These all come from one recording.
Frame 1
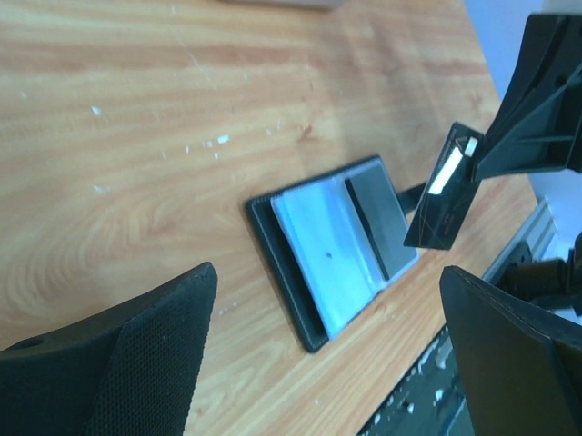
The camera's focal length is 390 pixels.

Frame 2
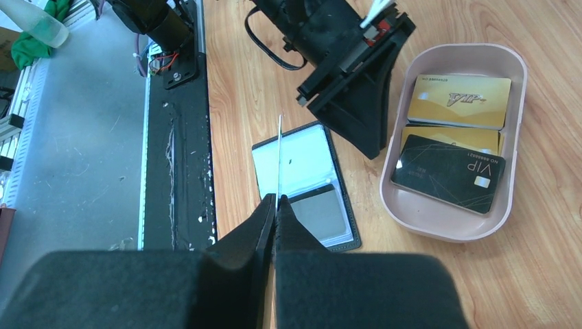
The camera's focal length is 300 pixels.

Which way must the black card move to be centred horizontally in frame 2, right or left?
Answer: Left
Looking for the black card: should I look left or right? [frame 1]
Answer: Right
